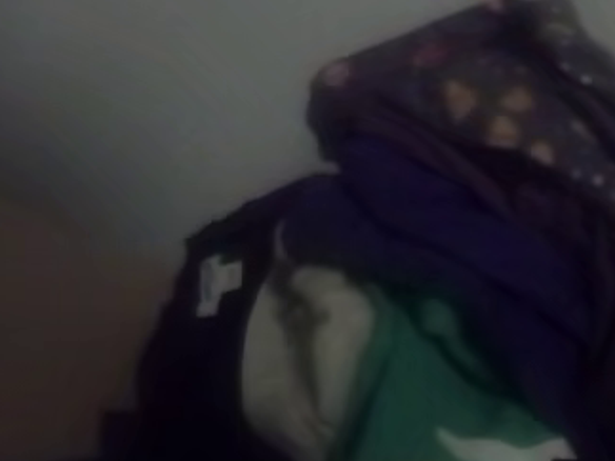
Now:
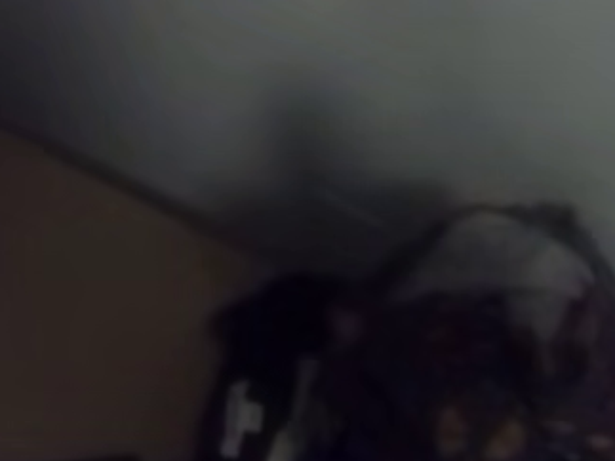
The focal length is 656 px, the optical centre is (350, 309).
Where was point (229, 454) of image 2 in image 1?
[207, 313]
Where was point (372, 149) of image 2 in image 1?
hidden
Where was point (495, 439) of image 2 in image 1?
[507, 98]
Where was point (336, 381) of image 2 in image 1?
[331, 111]
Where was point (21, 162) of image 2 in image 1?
out of view
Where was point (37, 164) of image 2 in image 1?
out of view
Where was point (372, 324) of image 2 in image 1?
[359, 66]
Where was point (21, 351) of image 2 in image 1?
out of view
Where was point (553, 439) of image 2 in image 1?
[560, 70]
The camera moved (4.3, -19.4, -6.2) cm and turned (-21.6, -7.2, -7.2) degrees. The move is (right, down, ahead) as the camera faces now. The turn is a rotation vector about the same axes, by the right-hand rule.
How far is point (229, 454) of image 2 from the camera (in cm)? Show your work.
In image 1: (207, 313)
Lens distortion: small
Corrected for the turn = (207, 313) rotated by (21.6, 7.2, 7.2) degrees = (302, 42)
Shift in y = 42 - 454 = -412 px
Pixels from centre = 42 - 309 = -267 px
Depth = (focal length × move down - pixels from centre × move ahead) / shift = (656 × (-19.4) - (-267) × (-6.2)) / (-412) = (-12726.4 - 1655.4) / (-412) = -14381.8 / (-412) = 34.9 cm
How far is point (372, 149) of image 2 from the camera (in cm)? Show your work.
In image 1: hidden, so can't triangulate
Estimated depth ≈ 61.7 cm
